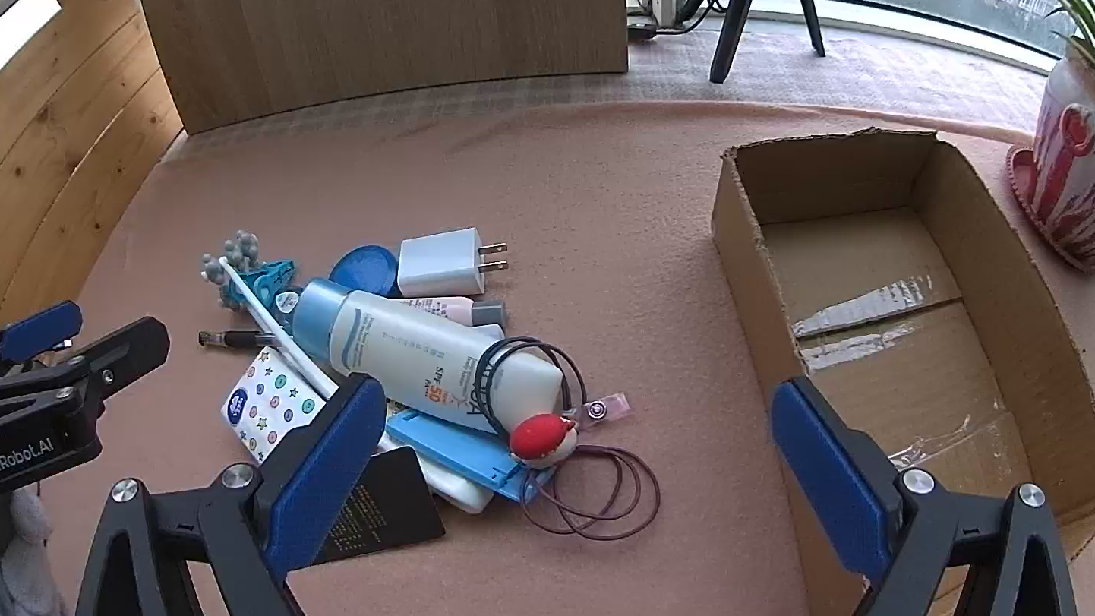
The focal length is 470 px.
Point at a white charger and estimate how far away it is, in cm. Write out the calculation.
Position in the image: (445, 263)
Endpoints: (451, 230), (452, 295)
Size in pixels = sqrt((452 - 451)^2 + (295 - 230)^2) = 65 px
Actual size ≈ 3.8 cm
Distance from the camera = focal length * actual size / size in pixels = 470 * 3.8 / 65 = 27.5 cm
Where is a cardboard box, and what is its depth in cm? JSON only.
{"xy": [875, 266], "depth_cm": 24.2}
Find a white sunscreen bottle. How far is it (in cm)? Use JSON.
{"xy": [424, 359], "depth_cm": 20.1}
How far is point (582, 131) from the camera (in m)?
0.343
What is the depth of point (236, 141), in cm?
40.5
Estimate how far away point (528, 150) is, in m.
0.335
